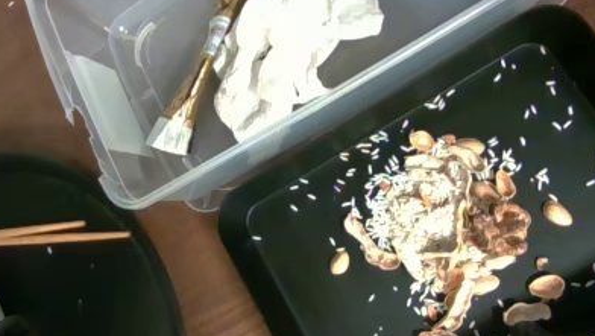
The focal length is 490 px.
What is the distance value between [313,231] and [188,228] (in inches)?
3.97

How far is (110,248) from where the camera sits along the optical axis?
396mm

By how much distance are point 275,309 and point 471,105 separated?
201mm

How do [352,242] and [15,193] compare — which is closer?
[352,242]

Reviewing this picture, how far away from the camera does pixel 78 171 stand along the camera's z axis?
0.41 meters

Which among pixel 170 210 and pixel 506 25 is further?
pixel 170 210

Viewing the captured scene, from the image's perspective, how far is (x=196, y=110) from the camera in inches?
14.53

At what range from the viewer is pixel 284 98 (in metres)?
0.36

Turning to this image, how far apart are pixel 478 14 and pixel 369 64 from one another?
0.11 meters

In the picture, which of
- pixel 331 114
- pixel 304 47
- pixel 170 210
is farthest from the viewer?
pixel 170 210

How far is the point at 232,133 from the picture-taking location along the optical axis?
371mm

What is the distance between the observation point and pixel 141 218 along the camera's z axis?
39.9 centimetres

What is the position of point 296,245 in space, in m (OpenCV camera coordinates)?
(-0.001, 0.058, 0.369)

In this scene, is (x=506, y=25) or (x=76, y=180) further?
(x=76, y=180)

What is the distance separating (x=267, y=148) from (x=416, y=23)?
15.3 centimetres

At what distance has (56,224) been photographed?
40.5 cm

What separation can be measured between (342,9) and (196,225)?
199 millimetres

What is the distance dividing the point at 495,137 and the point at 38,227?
14.46 inches

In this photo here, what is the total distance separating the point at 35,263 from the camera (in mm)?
408

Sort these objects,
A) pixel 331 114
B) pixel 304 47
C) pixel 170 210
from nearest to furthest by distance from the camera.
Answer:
pixel 331 114 → pixel 304 47 → pixel 170 210

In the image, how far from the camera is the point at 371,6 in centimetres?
36.4

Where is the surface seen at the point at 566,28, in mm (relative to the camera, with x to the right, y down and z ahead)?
(174, -91, 328)

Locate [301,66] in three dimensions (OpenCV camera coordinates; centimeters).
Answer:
(0.2, -7.3, 35.3)
